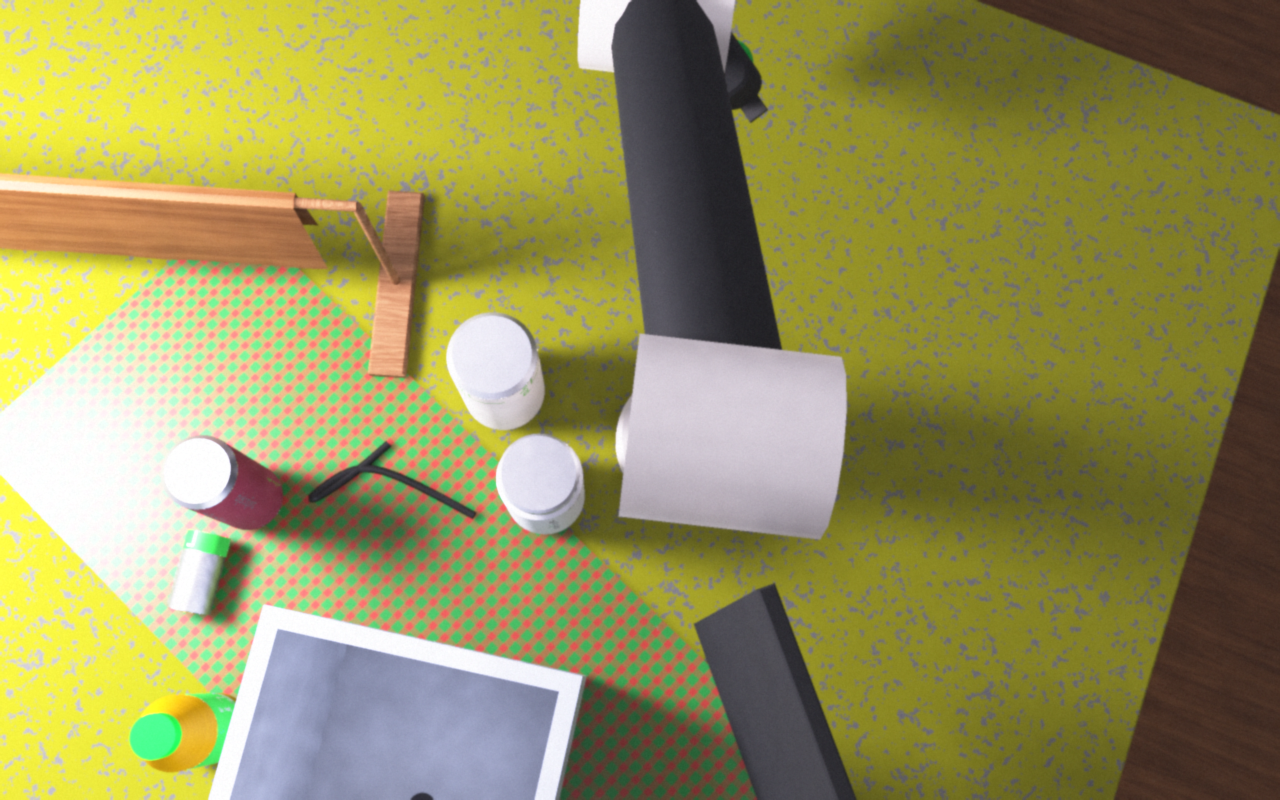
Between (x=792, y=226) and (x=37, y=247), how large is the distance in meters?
0.607

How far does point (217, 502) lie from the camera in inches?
33.55

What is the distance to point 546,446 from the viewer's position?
88.0 cm

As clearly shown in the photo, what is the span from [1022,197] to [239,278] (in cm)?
67.3

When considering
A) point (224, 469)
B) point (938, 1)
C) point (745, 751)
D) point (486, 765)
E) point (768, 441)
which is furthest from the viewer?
point (938, 1)

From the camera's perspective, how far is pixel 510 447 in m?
0.879

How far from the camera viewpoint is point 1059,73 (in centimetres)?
108.9

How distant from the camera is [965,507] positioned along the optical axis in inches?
39.41

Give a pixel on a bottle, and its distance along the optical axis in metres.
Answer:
[183,731], 0.830 metres

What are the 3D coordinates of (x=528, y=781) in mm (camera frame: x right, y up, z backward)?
(-86, -293, -940)

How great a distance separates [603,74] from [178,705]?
61.9 centimetres

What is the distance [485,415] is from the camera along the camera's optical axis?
0.950 m

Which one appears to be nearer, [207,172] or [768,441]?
[768,441]

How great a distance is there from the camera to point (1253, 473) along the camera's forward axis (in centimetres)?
184.2

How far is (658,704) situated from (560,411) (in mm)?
248

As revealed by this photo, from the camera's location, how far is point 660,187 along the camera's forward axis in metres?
0.630

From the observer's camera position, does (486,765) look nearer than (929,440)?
Yes

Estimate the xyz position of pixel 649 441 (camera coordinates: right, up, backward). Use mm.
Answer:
(4, -18, -521)
